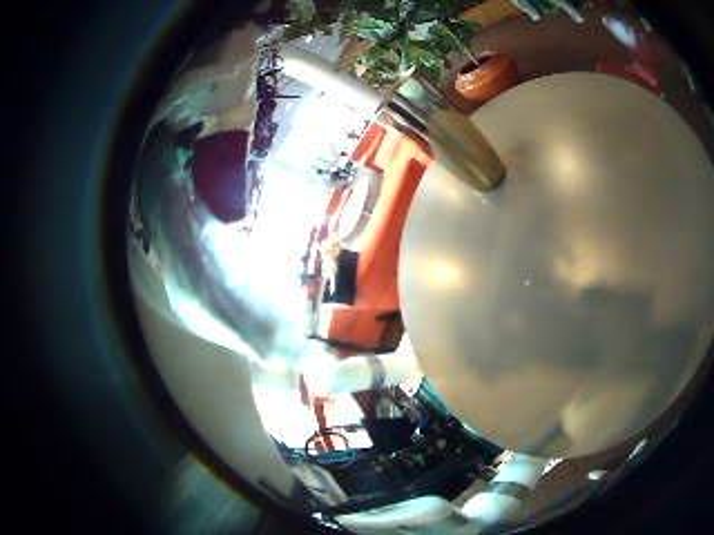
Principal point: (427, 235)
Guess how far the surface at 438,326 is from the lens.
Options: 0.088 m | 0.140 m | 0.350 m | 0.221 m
0.350 m
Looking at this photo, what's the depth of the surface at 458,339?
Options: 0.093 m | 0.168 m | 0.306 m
0.306 m
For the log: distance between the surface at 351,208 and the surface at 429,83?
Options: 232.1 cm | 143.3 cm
232.1 cm
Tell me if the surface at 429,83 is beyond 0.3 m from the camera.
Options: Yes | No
No
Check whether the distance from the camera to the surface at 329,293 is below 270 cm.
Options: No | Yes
Yes
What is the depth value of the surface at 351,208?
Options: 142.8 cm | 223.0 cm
223.0 cm
